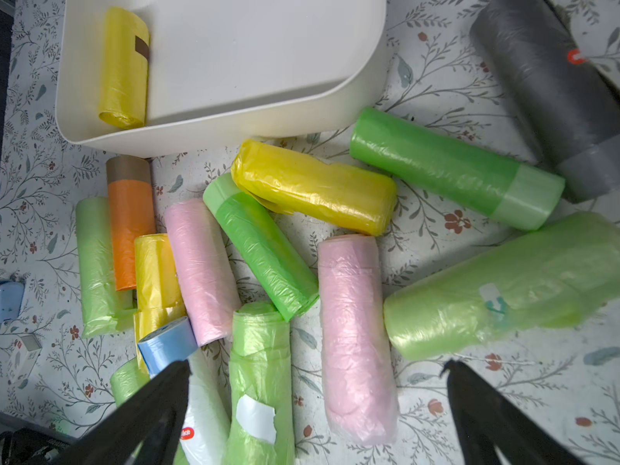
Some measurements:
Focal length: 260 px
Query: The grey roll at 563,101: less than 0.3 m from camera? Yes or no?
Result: Yes
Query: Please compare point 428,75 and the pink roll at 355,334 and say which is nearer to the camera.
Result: The pink roll at 355,334
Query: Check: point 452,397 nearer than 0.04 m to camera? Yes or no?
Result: No
